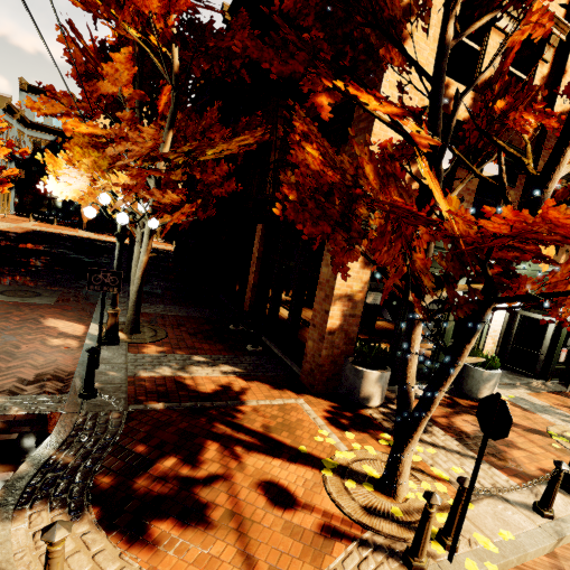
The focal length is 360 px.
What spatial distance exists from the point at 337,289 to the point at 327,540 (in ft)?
15.1

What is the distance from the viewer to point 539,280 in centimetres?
377

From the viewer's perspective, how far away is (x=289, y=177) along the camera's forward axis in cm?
425

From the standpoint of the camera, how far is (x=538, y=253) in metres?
2.70

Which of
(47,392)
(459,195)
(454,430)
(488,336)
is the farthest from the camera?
(488,336)

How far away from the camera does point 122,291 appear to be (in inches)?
564

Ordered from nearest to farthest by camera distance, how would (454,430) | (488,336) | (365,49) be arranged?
1. (365,49)
2. (454,430)
3. (488,336)

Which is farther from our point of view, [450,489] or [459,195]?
[459,195]

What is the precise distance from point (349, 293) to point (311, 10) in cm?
482

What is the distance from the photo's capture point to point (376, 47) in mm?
4906

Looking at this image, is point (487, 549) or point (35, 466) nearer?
point (487, 549)

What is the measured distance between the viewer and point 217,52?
7407 millimetres

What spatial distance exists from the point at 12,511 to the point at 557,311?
5859 millimetres

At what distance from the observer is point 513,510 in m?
4.84

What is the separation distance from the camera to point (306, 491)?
15.3ft

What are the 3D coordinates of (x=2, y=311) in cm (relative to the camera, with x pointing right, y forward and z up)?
(-756, 1014, -76)

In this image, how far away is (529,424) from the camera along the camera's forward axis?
799 centimetres

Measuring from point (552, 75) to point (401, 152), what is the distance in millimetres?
6319

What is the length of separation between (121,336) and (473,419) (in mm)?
8742

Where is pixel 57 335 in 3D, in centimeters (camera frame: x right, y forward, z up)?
(-553, 910, -127)

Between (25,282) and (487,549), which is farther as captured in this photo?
(25,282)

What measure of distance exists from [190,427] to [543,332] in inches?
1177

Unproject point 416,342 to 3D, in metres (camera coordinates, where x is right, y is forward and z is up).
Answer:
(1.80, 4.75, -0.79)
